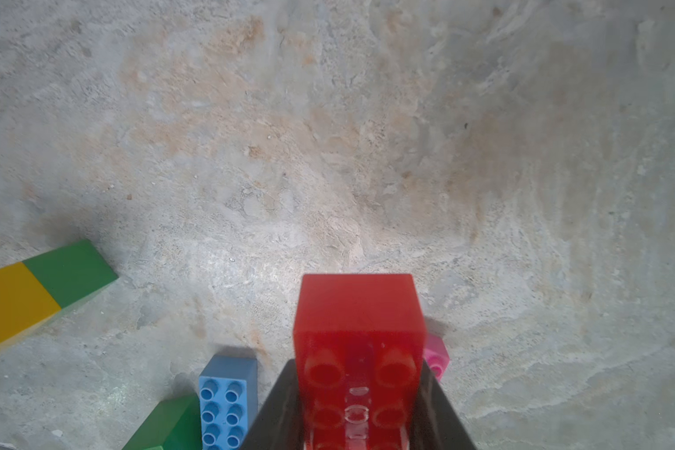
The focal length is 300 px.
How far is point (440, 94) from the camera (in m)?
0.17
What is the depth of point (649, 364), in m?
0.20
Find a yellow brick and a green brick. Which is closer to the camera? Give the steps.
Yellow brick: at (7, 304), depth ≈ 15.2 cm
Green brick: at (72, 269), depth ≈ 18.0 cm
Comparison: 15.2 < 18.0
Closer to the camera: yellow brick
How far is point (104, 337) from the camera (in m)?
0.21
